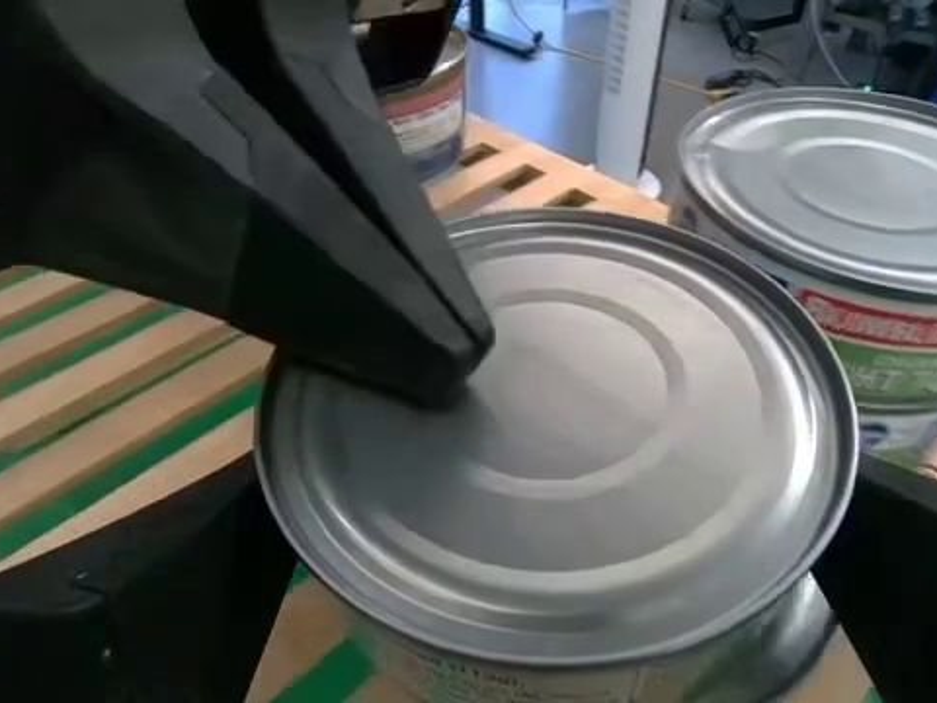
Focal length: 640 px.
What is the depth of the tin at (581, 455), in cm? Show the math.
Actual size ≈ 7.9 cm
Opposite edges: (256, 455), (855, 455)
Size in the image = 855 - 256 = 599 px
Depth = focal length × actual size / size in the image = 640 × 7.9 / 599 = 8.4 cm
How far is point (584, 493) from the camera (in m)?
0.082
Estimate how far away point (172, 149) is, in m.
0.077
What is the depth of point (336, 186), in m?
0.092
